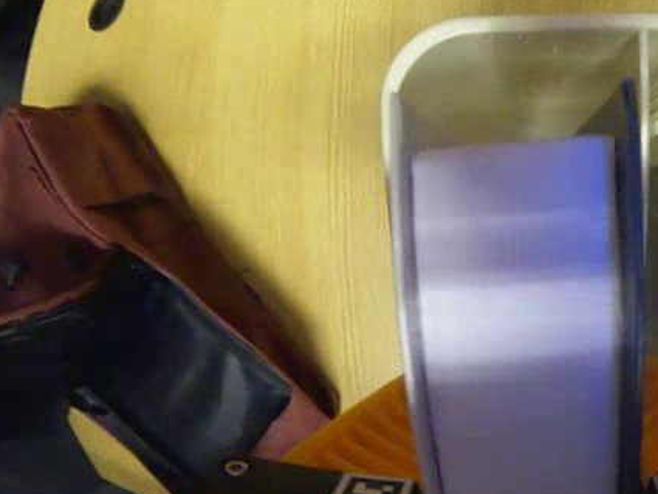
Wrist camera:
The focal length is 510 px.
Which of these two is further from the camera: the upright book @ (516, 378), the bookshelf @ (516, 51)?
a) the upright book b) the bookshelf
b)
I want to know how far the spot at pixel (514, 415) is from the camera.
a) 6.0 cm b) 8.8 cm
b)
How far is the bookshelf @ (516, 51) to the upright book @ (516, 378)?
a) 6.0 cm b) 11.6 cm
b)
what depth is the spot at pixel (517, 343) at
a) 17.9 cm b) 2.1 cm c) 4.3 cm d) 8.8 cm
d)
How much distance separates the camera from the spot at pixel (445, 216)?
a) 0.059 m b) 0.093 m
b)
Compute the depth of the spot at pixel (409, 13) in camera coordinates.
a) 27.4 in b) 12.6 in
b)
